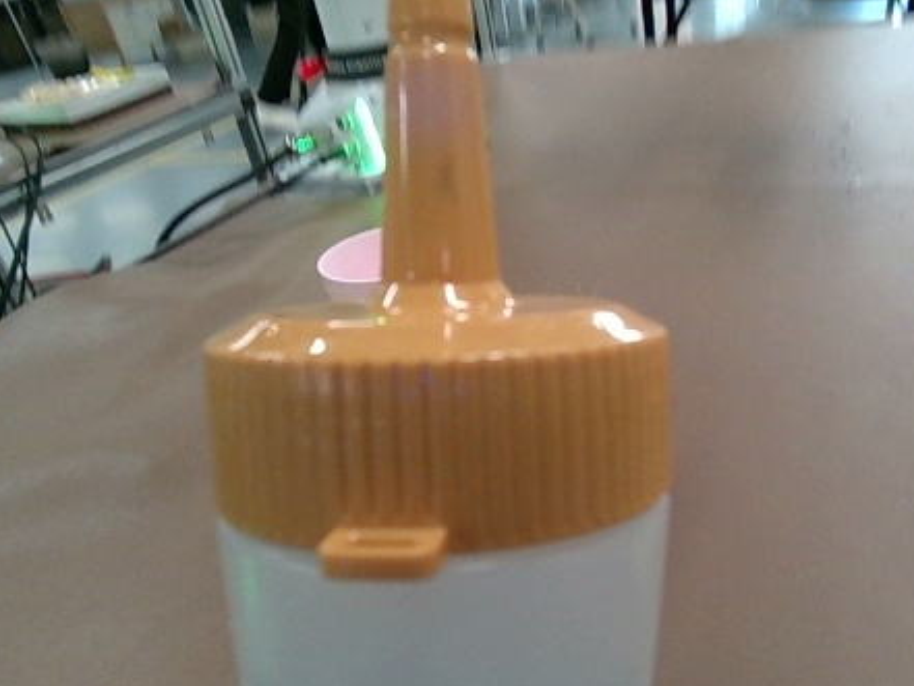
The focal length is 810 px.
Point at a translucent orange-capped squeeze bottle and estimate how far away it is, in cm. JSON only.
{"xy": [444, 454], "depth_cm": 7.3}
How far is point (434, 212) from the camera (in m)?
0.090
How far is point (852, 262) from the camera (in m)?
0.617
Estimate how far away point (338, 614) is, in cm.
7.8
